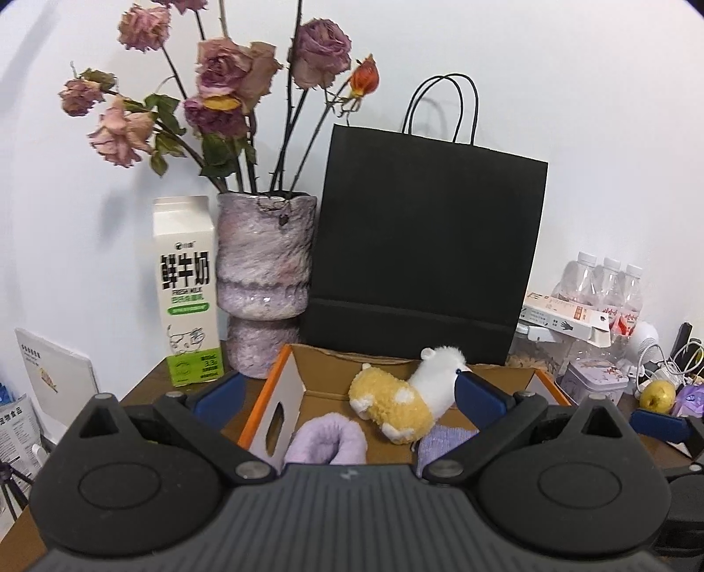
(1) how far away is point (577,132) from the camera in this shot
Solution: I'd estimate 38.7 centimeters.
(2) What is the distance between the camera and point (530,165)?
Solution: Roughly 30.8 centimeters from the viewpoint.
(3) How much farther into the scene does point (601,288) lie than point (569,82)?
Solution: Around 7.9 centimeters deeper.
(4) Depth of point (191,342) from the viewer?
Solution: Approximately 36.8 centimeters.
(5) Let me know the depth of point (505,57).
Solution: I'd say 36.4 centimeters.
